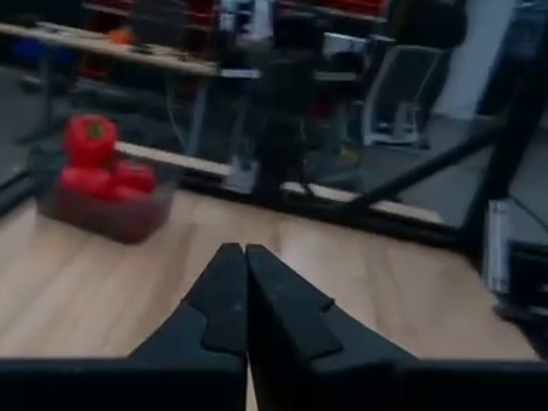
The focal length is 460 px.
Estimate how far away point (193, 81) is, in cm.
352.1
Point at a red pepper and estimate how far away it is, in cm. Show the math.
Position in the image: (89, 136)
Edges: (65, 141), (116, 141)
Size in pixels = 116 - 65 = 51 px
Real size ≈ 7.5 cm
Distance from the camera = focal length · real size / size in pixels = 460 · 7.5 / 51 = 67.6 cm
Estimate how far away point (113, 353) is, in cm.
44.8
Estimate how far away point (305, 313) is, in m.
0.07
